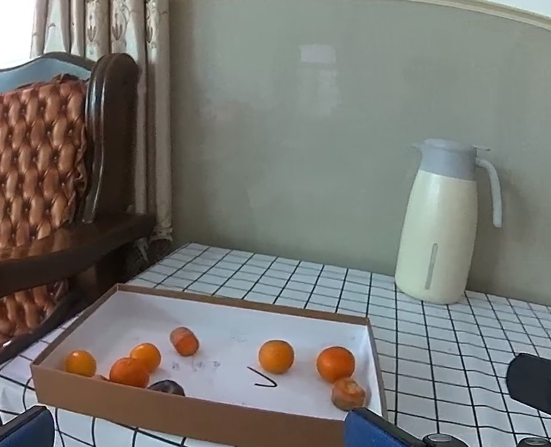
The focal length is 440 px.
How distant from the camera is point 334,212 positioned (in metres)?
0.869

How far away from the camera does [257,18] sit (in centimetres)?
83.1

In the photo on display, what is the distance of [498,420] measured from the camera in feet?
1.336

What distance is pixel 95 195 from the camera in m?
0.765

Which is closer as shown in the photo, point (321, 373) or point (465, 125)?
point (321, 373)

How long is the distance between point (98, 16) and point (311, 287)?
2.294 ft

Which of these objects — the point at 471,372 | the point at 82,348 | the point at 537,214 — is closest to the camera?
the point at 82,348

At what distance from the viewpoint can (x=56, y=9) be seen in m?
0.814

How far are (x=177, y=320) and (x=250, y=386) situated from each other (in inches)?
6.09

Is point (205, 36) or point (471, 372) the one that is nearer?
point (471, 372)

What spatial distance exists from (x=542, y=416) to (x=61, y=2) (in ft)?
3.675

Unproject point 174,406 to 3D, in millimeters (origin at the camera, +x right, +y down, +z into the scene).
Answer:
(-83, 154, 342)

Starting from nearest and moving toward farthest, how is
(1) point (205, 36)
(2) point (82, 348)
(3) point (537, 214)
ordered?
(2) point (82, 348)
(3) point (537, 214)
(1) point (205, 36)

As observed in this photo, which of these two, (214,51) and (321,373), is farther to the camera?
(214,51)

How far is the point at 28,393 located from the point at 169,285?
0.329 meters

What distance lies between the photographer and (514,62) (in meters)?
0.729

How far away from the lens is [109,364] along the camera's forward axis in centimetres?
44.0

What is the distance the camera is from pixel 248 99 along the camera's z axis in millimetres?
867

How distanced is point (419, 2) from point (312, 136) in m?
0.357

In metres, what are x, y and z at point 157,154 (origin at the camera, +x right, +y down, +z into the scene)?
(-0.239, -0.147, 0.884)

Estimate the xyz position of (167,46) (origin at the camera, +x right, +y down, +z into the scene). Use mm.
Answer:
(-206, -377, 847)

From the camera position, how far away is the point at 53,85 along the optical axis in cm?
78.0

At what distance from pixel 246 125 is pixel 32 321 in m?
0.578
